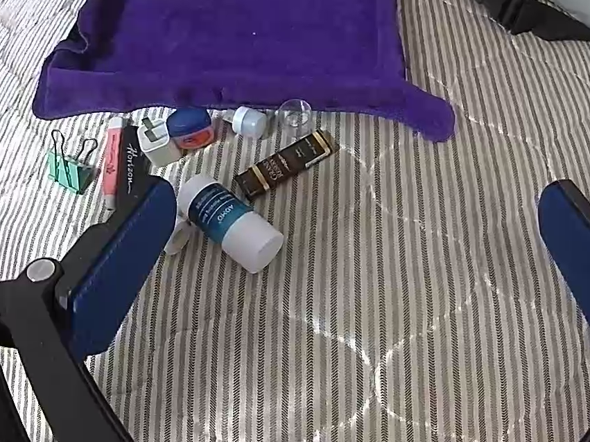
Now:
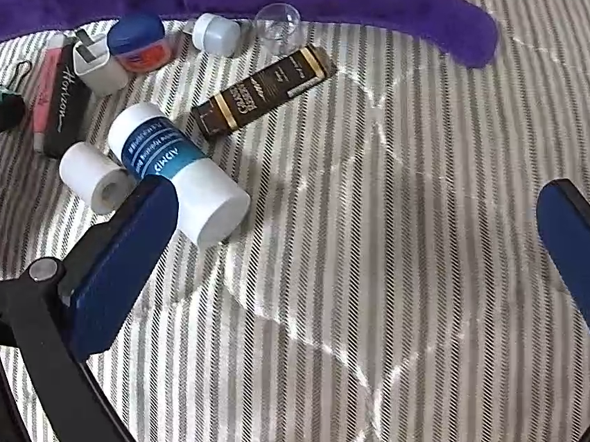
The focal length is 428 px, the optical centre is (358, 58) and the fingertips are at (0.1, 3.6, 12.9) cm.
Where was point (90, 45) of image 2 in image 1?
[152, 129]
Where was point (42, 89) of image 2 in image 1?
[108, 160]
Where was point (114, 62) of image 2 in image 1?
[172, 142]
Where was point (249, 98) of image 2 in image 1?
[277, 168]
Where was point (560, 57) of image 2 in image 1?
[504, 130]
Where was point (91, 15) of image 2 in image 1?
[143, 102]
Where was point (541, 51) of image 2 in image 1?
[490, 126]
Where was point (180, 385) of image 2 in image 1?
[235, 373]
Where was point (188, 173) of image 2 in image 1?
[241, 221]
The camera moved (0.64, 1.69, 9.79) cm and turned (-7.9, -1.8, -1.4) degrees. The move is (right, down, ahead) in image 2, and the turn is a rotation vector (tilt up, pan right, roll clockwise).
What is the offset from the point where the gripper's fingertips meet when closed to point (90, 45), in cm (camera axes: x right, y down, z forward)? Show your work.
In image 1: (152, 129)
Lens distortion: too large to triangulate
Estimated depth ≈ 22.4 cm
Right of the camera ≈ -16.3 cm
Down from the camera ≈ -0.8 cm
Offset = (right, down, depth) − fingertips = (-16.3, -0.8, 22.4) − (0.1, 3.6, 12.9) = (-16.4, -4.4, 9.5) cm
Between the fingers? no
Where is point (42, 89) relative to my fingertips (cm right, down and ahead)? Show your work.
In image 1: (108, 160)
Lens distortion: too large to triangulate
Estimated depth ≈ 22.4 cm
Right of the camera ≈ -20.7 cm
Down from the camera ≈ 2.1 cm
Offset = (right, down, depth) − fingertips = (-20.7, 2.1, 22.4) − (0.1, 3.6, 12.9) = (-20.8, -1.5, 9.5) cm
Between the fingers? no
